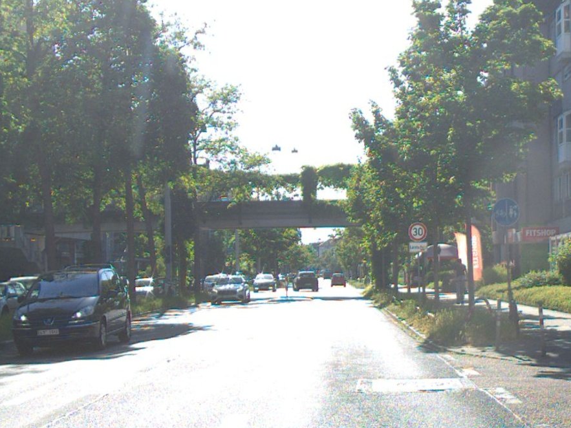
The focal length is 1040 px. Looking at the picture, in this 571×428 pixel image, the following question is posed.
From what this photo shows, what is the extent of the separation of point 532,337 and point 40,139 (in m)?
19.0

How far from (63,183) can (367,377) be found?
25968 millimetres

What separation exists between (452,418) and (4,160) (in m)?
20.4

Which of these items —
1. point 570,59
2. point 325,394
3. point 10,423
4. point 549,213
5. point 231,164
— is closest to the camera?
point 10,423

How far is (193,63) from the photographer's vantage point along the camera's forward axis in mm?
48977

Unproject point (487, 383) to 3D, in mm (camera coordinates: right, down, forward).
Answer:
(2577, 2062, 13146)

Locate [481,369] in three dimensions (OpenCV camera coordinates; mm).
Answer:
(2948, 2225, 15471)

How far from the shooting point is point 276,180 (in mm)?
76176

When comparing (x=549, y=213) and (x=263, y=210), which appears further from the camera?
(x=263, y=210)

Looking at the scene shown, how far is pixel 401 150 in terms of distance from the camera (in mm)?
28411

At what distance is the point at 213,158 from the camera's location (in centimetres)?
6546

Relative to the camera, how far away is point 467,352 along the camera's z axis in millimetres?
19723

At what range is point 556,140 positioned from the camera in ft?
197

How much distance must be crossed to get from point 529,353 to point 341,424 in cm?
959

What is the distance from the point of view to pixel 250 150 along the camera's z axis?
225 feet

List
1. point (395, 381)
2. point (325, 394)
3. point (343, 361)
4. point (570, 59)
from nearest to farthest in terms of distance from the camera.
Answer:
point (325, 394), point (395, 381), point (343, 361), point (570, 59)

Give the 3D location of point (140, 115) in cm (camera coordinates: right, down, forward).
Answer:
(-540, -348, 3966)

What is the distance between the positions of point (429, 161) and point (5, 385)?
52.6ft

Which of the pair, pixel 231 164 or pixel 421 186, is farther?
pixel 231 164

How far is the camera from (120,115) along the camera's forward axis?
130 ft

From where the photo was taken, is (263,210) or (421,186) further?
(263,210)

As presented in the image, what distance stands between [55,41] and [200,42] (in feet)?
45.9

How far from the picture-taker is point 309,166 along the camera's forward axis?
72.0 m
